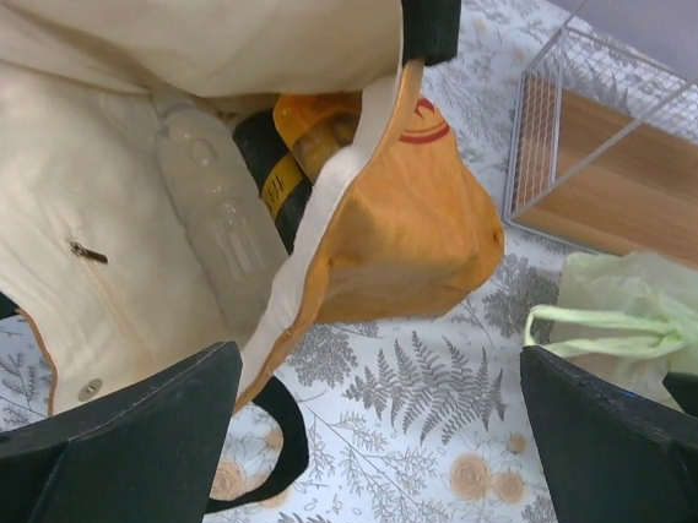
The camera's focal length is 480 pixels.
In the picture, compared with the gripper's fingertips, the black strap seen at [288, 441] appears lower.
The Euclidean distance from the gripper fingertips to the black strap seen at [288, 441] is 27.0 centimetres.
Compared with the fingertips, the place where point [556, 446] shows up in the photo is lower.
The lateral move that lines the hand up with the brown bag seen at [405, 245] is 1.2 centimetres right.
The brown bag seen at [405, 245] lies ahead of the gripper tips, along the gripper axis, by 8.9 centimetres.
